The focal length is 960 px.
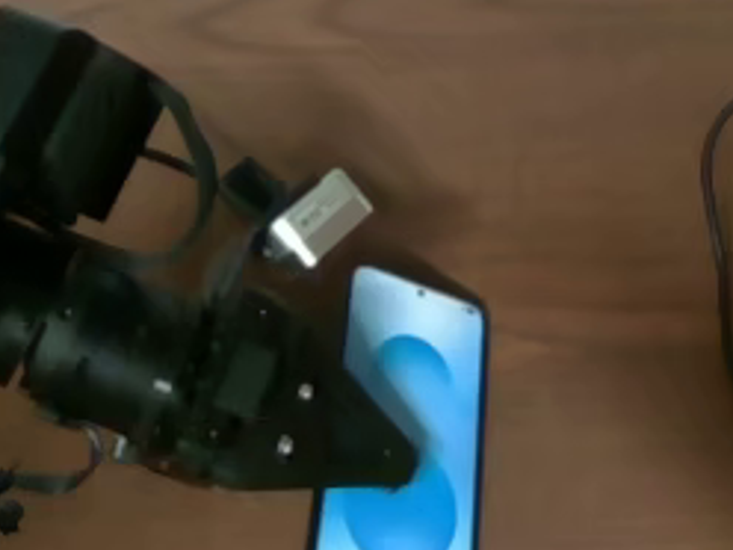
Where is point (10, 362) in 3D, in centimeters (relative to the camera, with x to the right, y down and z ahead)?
(-11.9, 2.9, 33.8)

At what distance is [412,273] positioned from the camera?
1.645 feet

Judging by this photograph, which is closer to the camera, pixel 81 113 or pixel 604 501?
pixel 81 113

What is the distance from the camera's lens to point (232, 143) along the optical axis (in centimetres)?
58.1

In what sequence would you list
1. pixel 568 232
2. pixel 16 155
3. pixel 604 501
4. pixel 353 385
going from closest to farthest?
pixel 16 155 < pixel 353 385 < pixel 604 501 < pixel 568 232

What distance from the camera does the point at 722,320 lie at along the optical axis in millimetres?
441

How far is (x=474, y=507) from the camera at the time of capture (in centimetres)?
40.5

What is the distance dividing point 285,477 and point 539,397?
0.464ft

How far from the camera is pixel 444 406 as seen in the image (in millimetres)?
406

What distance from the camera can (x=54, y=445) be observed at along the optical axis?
0.504 metres

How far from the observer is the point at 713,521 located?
1.308 ft

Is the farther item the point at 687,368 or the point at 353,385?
the point at 687,368

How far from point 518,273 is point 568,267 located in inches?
1.00

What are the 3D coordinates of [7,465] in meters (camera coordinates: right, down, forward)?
(-0.178, 0.094, 0.504)

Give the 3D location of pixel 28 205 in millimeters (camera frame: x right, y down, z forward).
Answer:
(-116, -25, 340)

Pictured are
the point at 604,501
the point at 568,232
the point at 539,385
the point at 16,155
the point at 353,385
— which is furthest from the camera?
the point at 568,232

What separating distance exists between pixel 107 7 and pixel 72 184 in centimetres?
38.3

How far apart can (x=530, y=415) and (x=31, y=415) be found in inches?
10.16

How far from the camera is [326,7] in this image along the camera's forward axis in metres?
0.623

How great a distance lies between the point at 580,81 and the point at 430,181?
0.350 ft

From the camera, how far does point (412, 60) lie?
580mm

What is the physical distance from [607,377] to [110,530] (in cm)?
24.3

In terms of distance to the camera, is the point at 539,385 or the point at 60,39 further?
the point at 539,385
